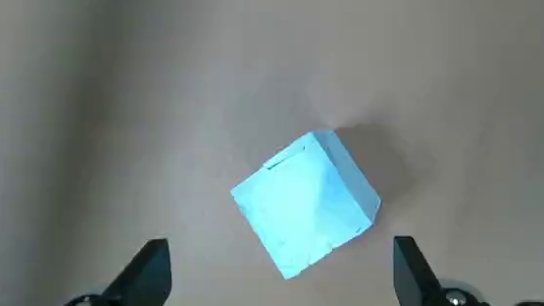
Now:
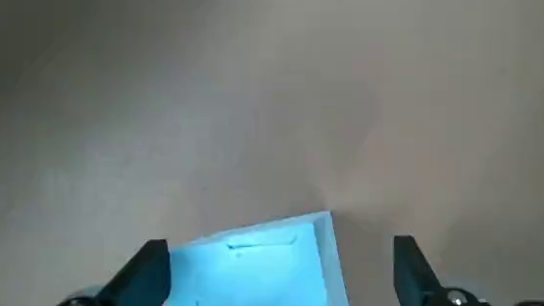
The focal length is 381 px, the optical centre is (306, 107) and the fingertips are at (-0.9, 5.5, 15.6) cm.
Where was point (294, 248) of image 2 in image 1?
[306, 153]
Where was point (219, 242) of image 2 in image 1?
[260, 168]
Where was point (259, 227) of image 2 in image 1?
[280, 153]
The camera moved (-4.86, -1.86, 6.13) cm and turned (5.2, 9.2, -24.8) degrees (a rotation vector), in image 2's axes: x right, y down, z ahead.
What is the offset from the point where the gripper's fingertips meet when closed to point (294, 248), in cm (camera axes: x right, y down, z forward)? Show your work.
In image 1: (306, 153)
Lens distortion: small
With the camera's turn undone = (306, 153) rotated by (-5.2, -9.2, 24.8) degrees = (218, 171)
Shift in y = 171 - 248 = -77 px
Pixels from centre = 171 - 107 = 64 px
Depth = (focal length × move down - pixels from centre × move ahead) / shift = (381 × (-1.86) - 64 × 6.13) / (-77) = (-708.66 - 392.32) / (-77) = -1100.98 / (-77) = 14.3 cm
Right of the camera = (x - centre x) × depth / focal length = (294 - 306) × 14.3 / 381 = -0.5 cm
Down from the camera = (y - centre y) × depth / focal length = (248 - 107) × 14.3 / 381 = 5.3 cm
Offset = (right, down, depth) - fingertips = (-0.5, 5.3, 14.3) - (-0.9, 5.5, 15.6) = (0.4, -0.2, -1.3) cm
Would the fingertips close on that exact spot? yes
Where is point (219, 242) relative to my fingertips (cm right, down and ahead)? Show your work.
In image 1: (260, 168)
Lens distortion: small
With the camera's turn undone = (260, 168) rotated by (-5.2, -9.2, 24.8) degrees = (166, 166)
Shift in y = 166 - 242 = -76 px
Pixels from centre = 166 - 107 = 59 px
Depth = (focal length × move down - pixels from centre × move ahead) / shift = (381 × (-1.86) - 59 × 6.13) / (-76) = (-708.66 - 361.67) / (-76) = -1070.33 / (-76) = 14.1 cm
Right of the camera = (x - centre x) × depth / focal length = (219 - 306) × 14.1 / 381 = -3.2 cm
Down from the camera = (y - centre y) × depth / focal length = (242 - 107) × 14.1 / 381 = 5.0 cm
Offset = (right, down, depth) - fingertips = (-3.2, 5.0, 14.1) - (-0.9, 5.5, 15.6) = (-2.3, -0.5, -1.5) cm
Would the fingertips close on that exact spot? maybe
